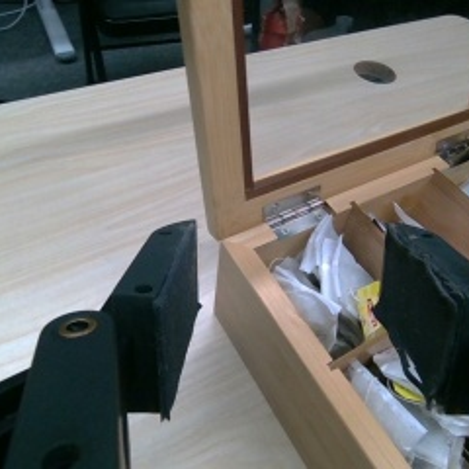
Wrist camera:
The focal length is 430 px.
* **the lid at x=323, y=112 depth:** 22.8cm
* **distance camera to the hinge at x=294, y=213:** 23.0cm
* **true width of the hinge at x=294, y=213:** 1.8cm
